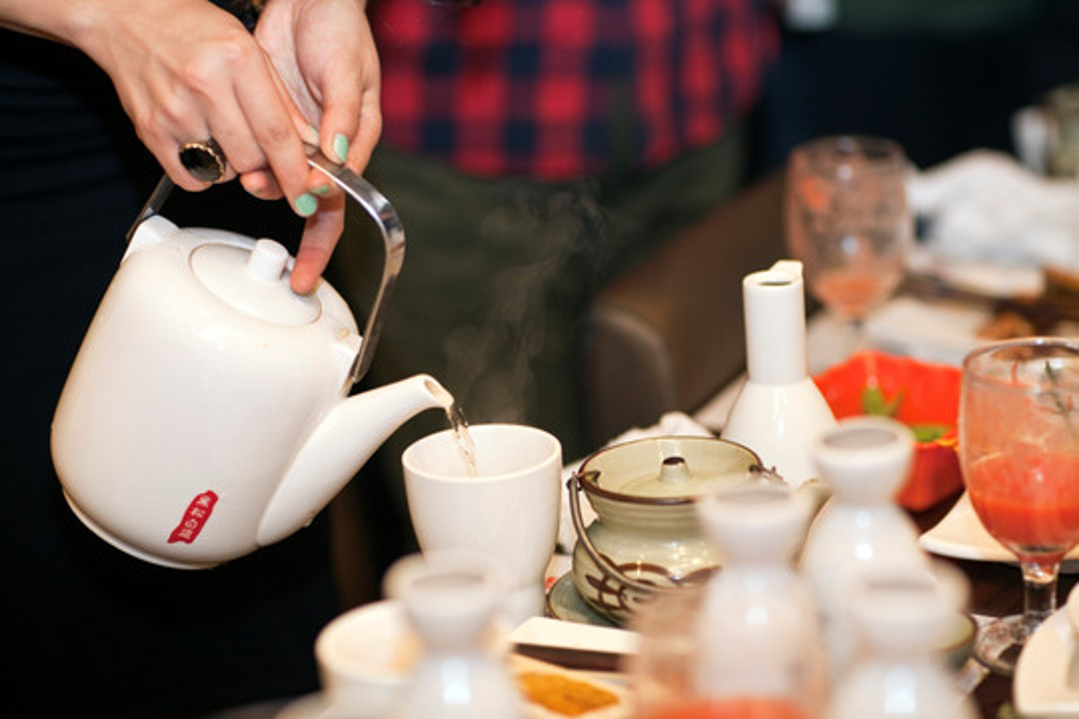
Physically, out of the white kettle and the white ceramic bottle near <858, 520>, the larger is the white kettle.
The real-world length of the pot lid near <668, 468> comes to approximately 9.1 centimeters.
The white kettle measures 15.7 centimeters across.
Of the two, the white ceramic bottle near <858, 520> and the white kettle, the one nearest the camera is the white ceramic bottle.
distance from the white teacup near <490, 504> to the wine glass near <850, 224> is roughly 56.7 centimeters
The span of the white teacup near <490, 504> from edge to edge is 8.3 centimeters.
